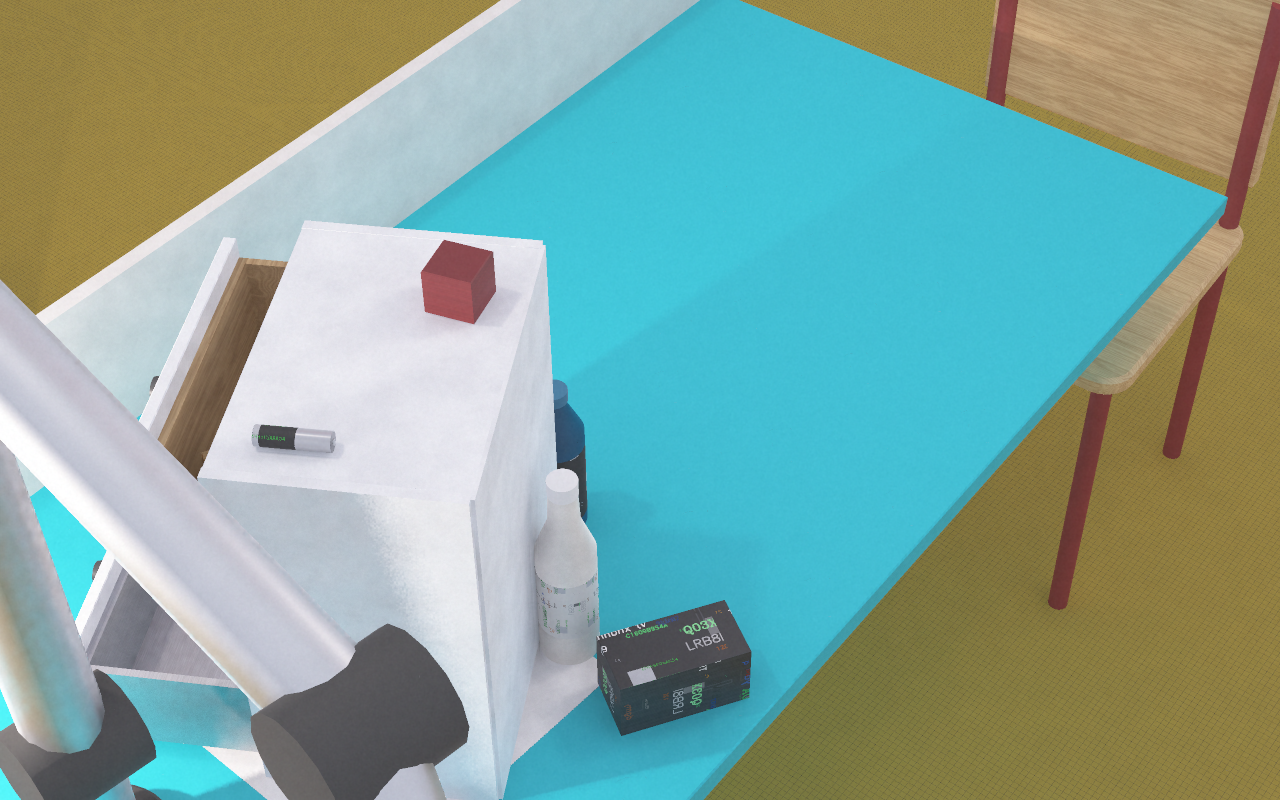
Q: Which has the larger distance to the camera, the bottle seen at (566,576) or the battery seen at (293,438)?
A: the bottle
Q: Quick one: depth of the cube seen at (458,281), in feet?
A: 5.6 ft
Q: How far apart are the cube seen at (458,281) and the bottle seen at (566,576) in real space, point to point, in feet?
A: 1.1 ft
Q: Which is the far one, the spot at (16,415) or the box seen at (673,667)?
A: the box seen at (673,667)
